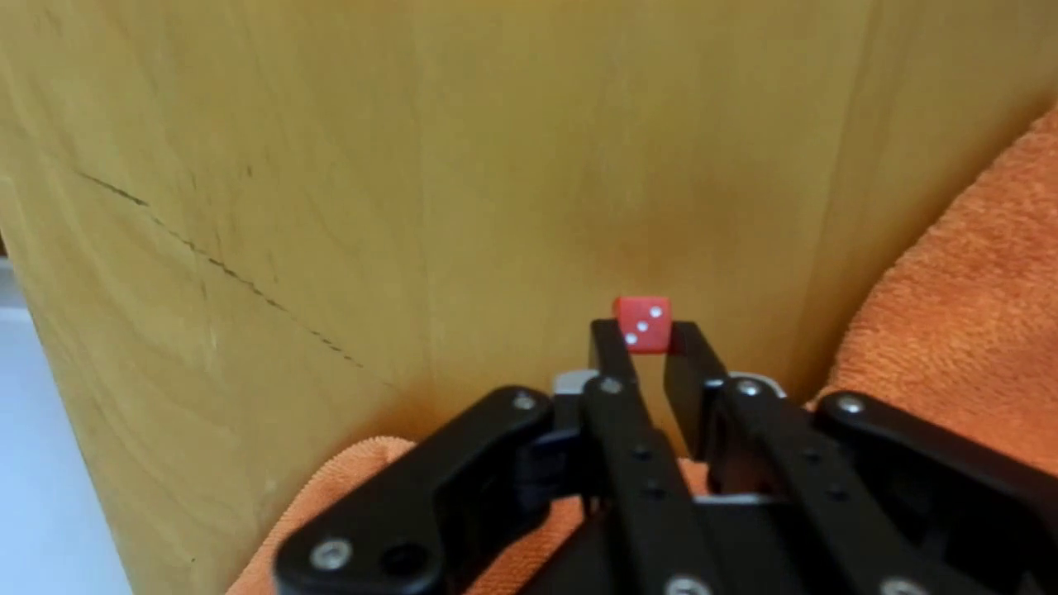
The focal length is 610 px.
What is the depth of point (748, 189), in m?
0.18
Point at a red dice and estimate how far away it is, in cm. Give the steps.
Location: (645, 322)
Endpoints: (643, 296), (643, 354)
Span in pixels = 354 − 296 = 58 px
Real span ≈ 1.6 cm
Distance = focal length × real span ÷ span in pixels = 610 × 1.6 ÷ 58 = 16.8 cm
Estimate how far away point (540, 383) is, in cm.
21.8
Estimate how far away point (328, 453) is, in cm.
23.7
